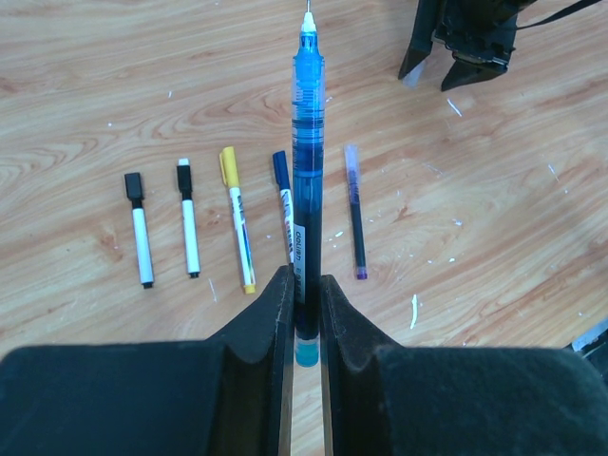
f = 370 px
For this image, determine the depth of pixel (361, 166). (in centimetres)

39.5cm

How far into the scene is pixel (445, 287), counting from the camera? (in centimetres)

38.1cm

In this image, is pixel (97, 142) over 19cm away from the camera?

Yes

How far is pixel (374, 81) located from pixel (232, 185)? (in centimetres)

21.1cm

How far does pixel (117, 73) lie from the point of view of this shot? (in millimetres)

362mm

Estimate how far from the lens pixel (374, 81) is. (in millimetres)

426mm

